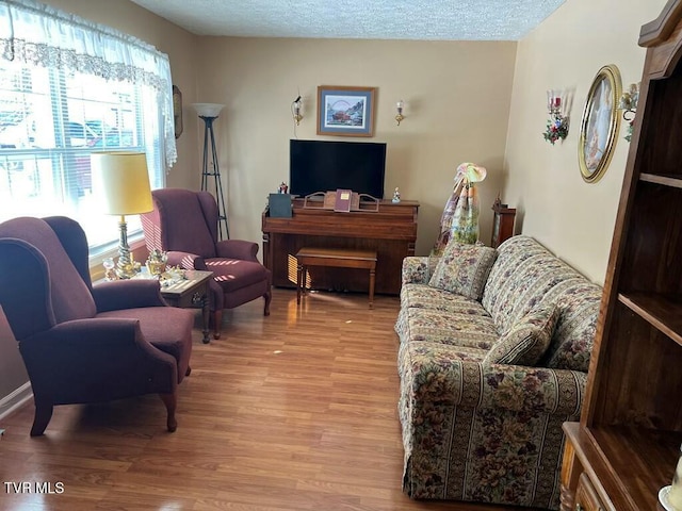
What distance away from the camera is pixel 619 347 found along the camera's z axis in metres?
1.22

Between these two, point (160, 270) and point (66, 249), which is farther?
point (160, 270)

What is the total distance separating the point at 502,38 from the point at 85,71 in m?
3.44

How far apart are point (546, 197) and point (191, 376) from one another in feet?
8.62

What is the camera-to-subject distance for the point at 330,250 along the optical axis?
4441 millimetres

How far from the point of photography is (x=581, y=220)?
2.66 meters

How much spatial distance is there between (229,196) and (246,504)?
3577 millimetres

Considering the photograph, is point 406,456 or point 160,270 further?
point 160,270

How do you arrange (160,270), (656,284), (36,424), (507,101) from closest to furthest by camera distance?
(656,284), (36,424), (160,270), (507,101)

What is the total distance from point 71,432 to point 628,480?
2.35m

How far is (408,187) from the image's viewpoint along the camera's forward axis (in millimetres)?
4797

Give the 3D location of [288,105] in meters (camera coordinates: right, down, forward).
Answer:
(-0.52, -1.48, 4.75)

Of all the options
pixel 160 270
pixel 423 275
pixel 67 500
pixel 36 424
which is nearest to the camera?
pixel 67 500

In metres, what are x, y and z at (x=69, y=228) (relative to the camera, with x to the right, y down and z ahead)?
(-1.46, -0.15, 2.57)

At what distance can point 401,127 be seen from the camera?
4684mm

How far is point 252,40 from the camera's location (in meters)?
4.65

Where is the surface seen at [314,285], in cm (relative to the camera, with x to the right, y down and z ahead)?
(-26, 30, 471)

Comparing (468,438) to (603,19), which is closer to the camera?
(468,438)

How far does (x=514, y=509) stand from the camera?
1.97 meters

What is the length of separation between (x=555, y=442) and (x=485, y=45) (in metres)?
3.76

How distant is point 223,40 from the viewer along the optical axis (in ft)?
15.4

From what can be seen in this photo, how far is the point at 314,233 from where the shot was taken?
4406 millimetres

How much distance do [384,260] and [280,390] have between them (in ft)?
6.85
